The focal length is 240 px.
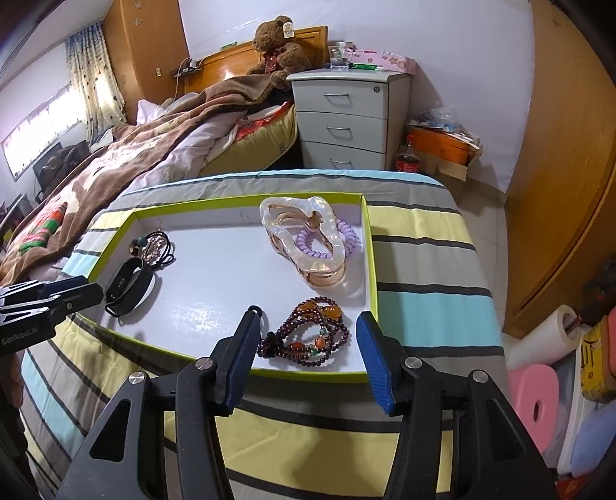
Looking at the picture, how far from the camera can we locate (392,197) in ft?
0.792

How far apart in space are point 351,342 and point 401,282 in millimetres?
62

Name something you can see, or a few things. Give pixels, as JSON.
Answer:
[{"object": "lilac coil tie", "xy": [347, 239]}]

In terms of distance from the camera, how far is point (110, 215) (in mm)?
316

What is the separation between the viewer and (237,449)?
105mm

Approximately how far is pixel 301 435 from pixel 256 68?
1.316 metres

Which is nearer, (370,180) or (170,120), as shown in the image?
(370,180)

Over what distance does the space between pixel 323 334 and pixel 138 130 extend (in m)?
1.633

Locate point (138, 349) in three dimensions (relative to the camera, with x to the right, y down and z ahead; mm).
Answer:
(-142, 77, 152)

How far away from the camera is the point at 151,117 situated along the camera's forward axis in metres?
1.244

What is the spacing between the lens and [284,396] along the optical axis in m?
0.128

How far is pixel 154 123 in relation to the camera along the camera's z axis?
100.3 centimetres

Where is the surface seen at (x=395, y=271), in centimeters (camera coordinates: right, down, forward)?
(7.1, 1.0, 18.0)

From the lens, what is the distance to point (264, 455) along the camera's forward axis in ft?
0.336

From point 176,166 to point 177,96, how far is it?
1.702 metres

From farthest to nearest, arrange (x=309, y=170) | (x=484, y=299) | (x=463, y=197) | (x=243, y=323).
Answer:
(x=463, y=197) → (x=309, y=170) → (x=484, y=299) → (x=243, y=323)

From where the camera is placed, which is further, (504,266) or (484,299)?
(504,266)

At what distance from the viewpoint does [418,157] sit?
2.862 ft
